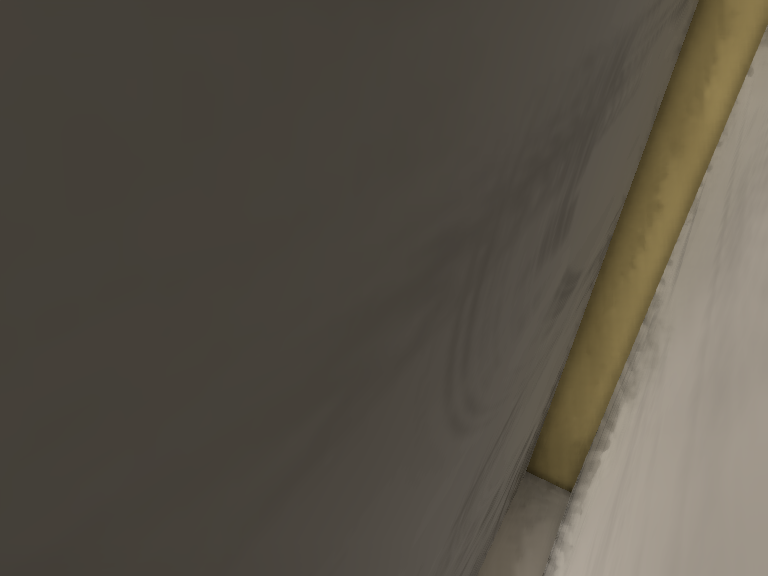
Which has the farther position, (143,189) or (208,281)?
(208,281)

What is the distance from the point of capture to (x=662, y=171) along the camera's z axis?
1586mm

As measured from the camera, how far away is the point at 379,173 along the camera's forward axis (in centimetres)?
21.8

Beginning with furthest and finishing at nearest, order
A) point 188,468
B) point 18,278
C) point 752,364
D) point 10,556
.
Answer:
point 752,364 → point 188,468 → point 10,556 → point 18,278

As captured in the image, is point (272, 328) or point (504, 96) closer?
point (272, 328)

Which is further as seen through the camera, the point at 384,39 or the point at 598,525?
the point at 598,525

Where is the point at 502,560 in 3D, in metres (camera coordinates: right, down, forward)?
(0.341, 0.785, 1.734)

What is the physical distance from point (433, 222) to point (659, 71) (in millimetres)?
1062

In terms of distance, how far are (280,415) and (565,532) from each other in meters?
1.38

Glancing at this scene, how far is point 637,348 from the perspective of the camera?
145.1cm

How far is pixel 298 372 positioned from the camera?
216 millimetres

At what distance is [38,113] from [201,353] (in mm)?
78

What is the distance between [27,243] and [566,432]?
6.675 feet

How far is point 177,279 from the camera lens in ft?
0.46

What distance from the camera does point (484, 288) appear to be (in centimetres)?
44.4

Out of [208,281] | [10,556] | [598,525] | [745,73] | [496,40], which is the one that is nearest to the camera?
[10,556]

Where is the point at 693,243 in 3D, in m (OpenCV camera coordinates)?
(0.515, -0.074, 1.001)

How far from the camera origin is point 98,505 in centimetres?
14.5

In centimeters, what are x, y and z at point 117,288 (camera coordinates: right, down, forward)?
(-5.6, 0.0, 12.6)

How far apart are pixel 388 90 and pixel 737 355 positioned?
0.27 metres

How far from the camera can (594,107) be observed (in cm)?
60.2

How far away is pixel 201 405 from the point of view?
16.9 cm

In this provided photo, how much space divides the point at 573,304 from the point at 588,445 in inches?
33.19
